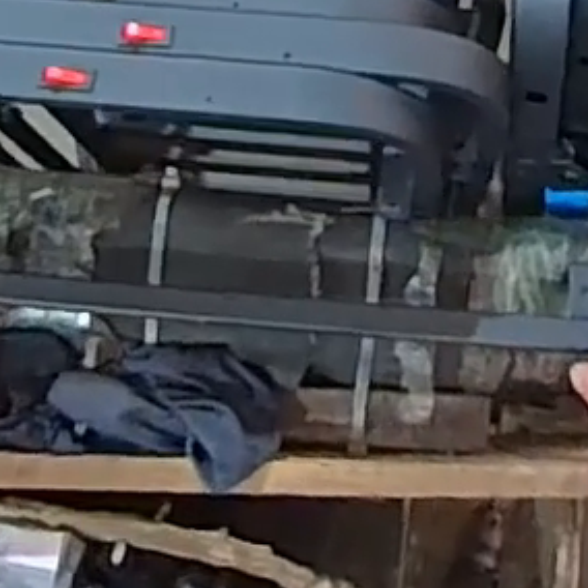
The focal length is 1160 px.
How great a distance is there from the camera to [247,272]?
0.761m

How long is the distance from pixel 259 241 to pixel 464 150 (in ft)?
0.484

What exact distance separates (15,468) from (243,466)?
14.8cm

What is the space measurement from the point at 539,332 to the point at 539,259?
0.067m

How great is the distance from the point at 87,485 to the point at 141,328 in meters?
0.103

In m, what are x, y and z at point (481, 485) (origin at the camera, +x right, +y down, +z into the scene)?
(0.114, 0.115, 0.733)

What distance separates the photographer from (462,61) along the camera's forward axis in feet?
2.098

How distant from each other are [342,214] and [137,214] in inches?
5.41

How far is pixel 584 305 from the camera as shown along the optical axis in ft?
2.357

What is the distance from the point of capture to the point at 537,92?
678 mm

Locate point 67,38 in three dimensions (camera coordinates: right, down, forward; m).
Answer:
(-0.123, -0.137, 0.610)

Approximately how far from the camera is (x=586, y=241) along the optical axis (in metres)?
0.753

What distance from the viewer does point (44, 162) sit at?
0.794 m

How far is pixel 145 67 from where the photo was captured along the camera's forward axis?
1.988ft

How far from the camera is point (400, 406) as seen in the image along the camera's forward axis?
76.3 cm

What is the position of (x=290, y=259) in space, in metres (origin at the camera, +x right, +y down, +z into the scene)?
(-0.002, -0.023, 0.758)

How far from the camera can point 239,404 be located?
77.1 centimetres

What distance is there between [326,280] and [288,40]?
0.199 metres
